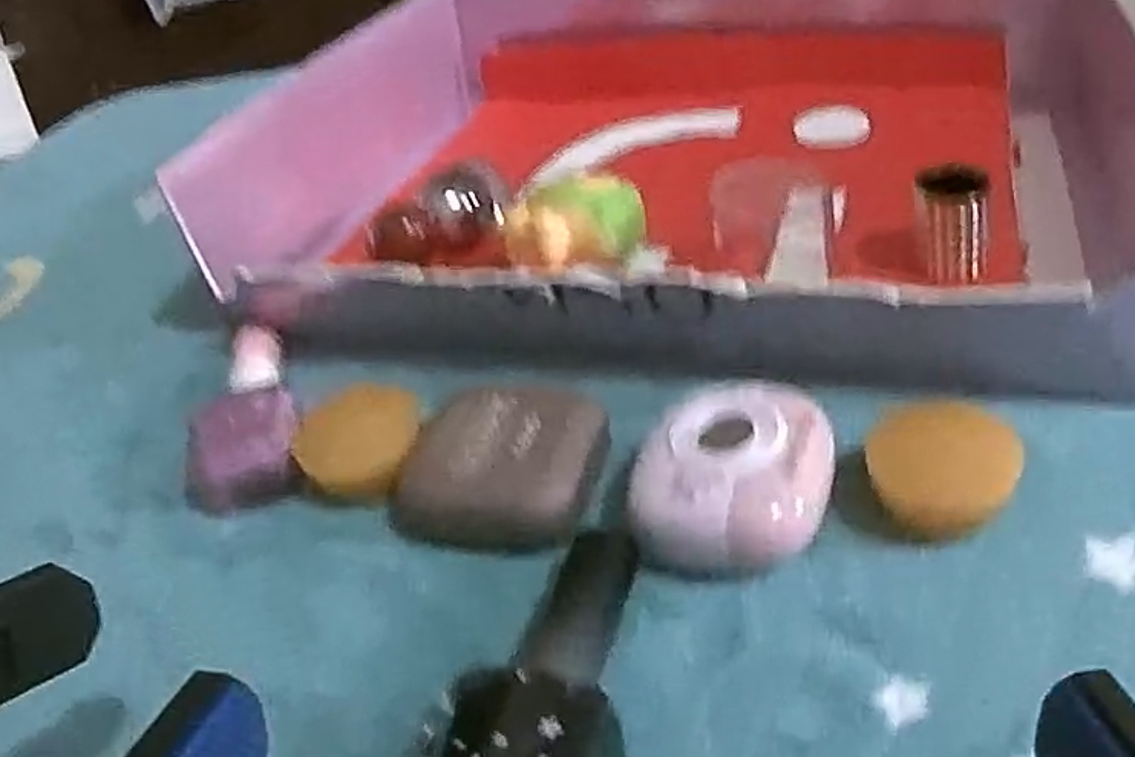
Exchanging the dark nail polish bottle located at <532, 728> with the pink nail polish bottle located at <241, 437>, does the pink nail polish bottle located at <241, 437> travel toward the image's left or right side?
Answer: right
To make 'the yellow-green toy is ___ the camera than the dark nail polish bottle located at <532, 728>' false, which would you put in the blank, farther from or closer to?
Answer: closer to
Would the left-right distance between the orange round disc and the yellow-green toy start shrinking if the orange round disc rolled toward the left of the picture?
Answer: no
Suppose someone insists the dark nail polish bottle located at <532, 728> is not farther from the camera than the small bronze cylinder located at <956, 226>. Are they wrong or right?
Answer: right
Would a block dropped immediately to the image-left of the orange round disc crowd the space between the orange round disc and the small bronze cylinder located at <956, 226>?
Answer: no
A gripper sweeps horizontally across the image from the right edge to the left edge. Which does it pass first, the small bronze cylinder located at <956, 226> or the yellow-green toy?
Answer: the small bronze cylinder
